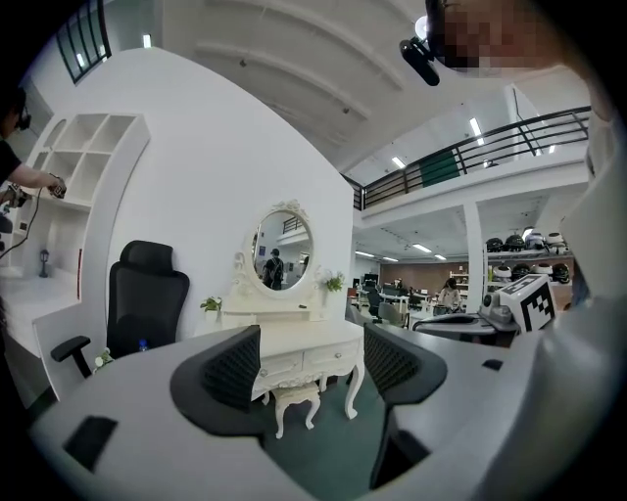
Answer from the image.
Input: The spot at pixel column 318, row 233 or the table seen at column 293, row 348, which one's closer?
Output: The table seen at column 293, row 348.
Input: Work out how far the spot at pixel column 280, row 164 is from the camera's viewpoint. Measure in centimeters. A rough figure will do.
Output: 110 centimeters.
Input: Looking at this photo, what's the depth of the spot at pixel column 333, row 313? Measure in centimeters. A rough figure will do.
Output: 120 centimeters.
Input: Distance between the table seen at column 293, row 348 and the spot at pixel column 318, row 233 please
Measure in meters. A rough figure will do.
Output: 0.85 meters.
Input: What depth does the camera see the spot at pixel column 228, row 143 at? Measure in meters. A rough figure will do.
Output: 0.91 meters.
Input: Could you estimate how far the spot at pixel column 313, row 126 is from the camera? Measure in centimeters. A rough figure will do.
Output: 390 centimeters.
